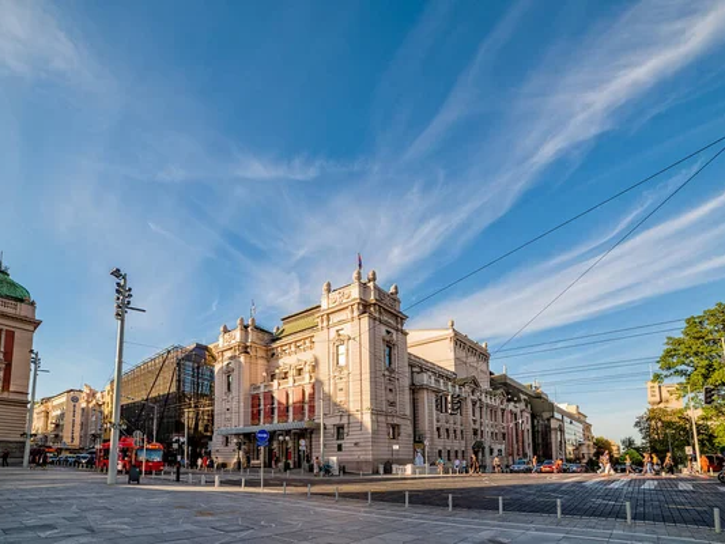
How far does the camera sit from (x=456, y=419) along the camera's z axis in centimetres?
6598

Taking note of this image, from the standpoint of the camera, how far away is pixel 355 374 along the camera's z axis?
50986 millimetres

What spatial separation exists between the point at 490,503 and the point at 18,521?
49.2ft

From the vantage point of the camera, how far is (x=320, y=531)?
12158 millimetres

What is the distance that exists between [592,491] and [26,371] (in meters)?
59.5

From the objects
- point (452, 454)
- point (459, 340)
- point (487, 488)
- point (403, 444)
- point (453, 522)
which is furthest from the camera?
point (459, 340)

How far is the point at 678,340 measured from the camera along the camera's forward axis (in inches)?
1682

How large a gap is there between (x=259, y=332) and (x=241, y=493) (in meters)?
42.1

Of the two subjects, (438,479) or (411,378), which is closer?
(438,479)

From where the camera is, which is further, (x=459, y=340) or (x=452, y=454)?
(x=459, y=340)

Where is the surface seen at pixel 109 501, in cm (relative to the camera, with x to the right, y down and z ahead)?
(-937, 852, 1831)

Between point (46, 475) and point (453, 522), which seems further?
point (46, 475)

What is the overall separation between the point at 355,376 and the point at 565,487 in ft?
87.2

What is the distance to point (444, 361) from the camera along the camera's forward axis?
242 feet

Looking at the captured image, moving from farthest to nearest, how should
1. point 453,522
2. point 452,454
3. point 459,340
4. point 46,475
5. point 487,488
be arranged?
point 459,340, point 452,454, point 46,475, point 487,488, point 453,522

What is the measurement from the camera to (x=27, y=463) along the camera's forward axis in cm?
5105

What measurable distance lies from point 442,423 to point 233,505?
156 ft

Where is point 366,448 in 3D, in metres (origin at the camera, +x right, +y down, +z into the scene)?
(0.40, 17.13, 47.72)

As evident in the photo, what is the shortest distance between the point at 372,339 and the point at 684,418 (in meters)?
38.7

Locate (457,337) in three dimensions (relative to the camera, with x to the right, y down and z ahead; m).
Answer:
(14.64, 10.27, 75.80)

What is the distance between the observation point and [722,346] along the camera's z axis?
124 ft

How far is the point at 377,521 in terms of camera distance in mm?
13963

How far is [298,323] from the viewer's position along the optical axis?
66.3 m
